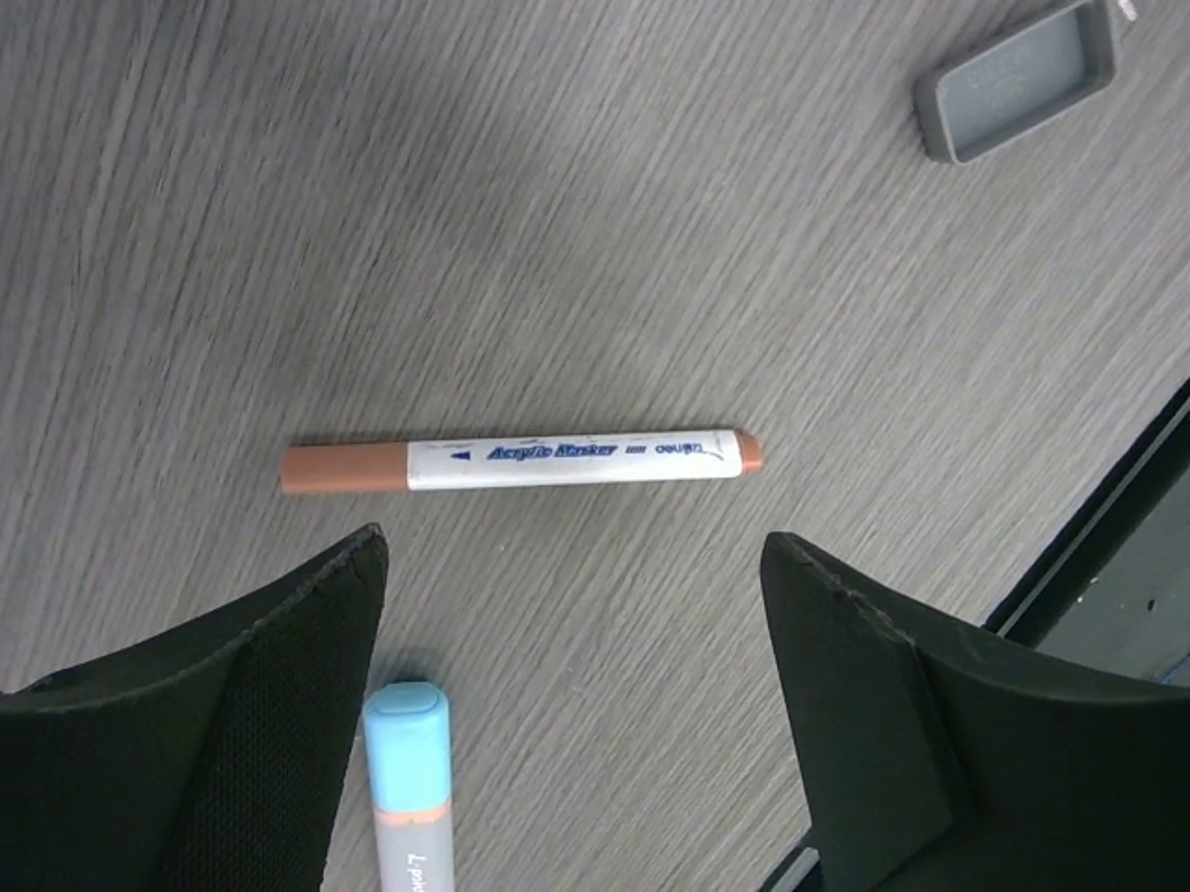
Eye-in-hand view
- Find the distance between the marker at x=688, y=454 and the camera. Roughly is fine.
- About 19 centimeters
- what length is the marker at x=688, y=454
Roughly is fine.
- About 12 centimeters
